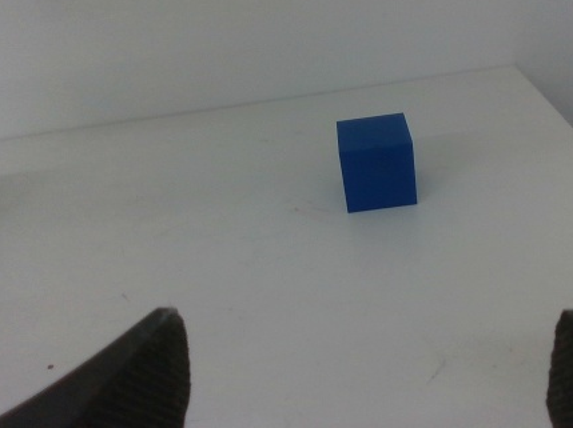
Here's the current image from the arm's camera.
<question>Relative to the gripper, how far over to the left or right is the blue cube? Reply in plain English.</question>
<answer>Relative to the jaws, the side-to-side position of the blue cube is 17 mm to the right.</answer>
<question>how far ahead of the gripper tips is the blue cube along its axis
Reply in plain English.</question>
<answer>The approach-axis offset between the TCP and the blue cube is 297 mm.</answer>
